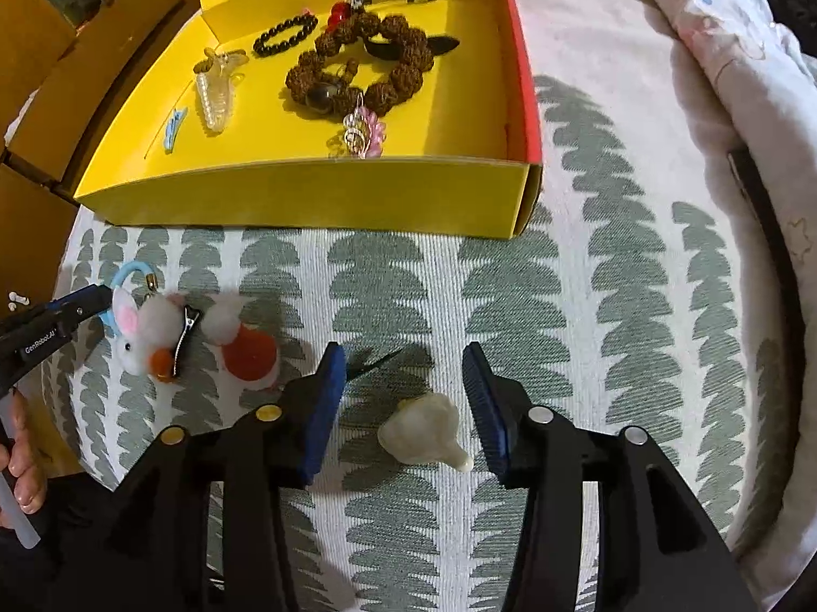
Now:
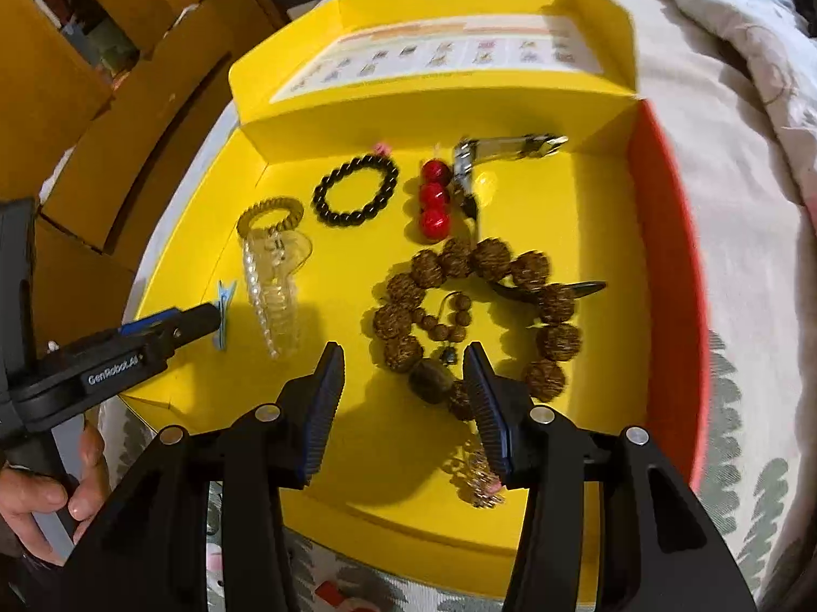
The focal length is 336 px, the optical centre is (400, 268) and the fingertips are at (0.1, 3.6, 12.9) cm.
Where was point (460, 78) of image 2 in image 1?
out of view
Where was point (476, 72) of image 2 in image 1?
out of view
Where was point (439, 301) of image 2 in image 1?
[336, 70]
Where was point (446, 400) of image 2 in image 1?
[331, 103]
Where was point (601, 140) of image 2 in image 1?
out of view
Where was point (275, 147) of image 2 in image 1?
[226, 28]
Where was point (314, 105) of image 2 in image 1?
out of view
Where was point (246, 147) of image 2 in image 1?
[203, 28]
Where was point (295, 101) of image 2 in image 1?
out of view
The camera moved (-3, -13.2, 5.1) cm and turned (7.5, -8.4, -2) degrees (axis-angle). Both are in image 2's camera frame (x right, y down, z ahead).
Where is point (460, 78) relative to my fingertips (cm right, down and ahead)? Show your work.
Same point in image 1: out of view, so can't triangulate
Depth ≈ 19.7 cm
Right of the camera ≈ 4.0 cm
Down from the camera ≈ -12.8 cm
Offset = (right, down, depth) − fingertips = (4.0, -12.8, 19.7) − (0.1, 3.6, 12.9) = (3.9, -16.4, 6.8) cm
Would the fingertips close on that exact spot? no
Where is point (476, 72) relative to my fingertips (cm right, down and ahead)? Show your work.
Same point in image 1: out of view, so can't triangulate
Depth ≈ 19.7 cm
Right of the camera ≈ 5.2 cm
Down from the camera ≈ -13.4 cm
Offset = (right, down, depth) − fingertips = (5.2, -13.4, 19.7) − (0.1, 3.6, 12.9) = (5.1, -17.0, 6.8) cm
Would the fingertips close on that exact spot? no
